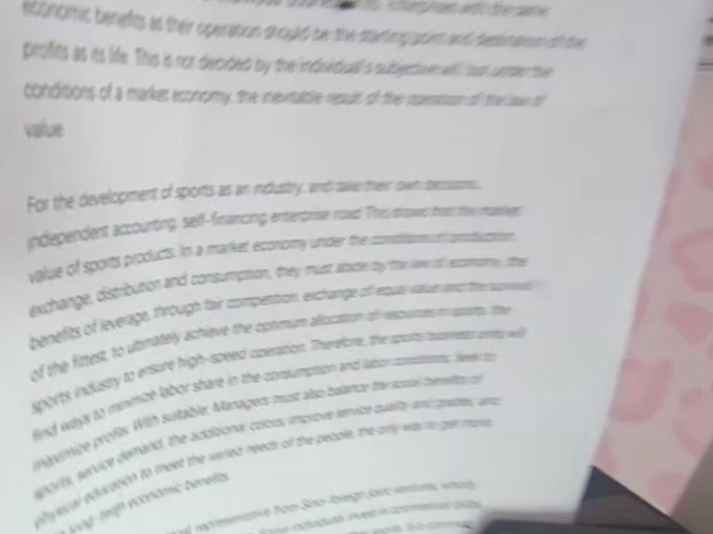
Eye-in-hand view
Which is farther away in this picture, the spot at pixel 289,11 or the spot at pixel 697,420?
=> The spot at pixel 697,420
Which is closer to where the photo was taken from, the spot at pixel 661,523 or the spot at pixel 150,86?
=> The spot at pixel 150,86
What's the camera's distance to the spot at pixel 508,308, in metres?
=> 0.228 m
